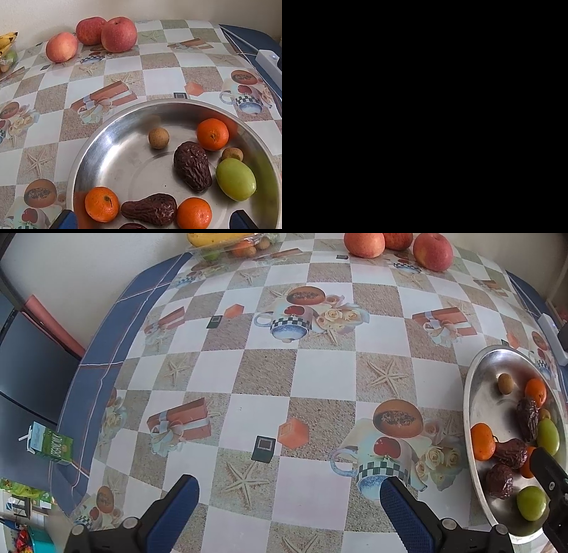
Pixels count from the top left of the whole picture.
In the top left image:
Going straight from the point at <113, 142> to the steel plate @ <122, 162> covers 1.1 inches.
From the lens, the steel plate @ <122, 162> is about 9.1 inches away.
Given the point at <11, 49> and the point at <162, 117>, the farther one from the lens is the point at <11, 49>.
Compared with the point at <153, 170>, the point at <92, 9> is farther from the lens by 9.9 inches.
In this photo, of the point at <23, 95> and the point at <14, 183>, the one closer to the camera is the point at <14, 183>.
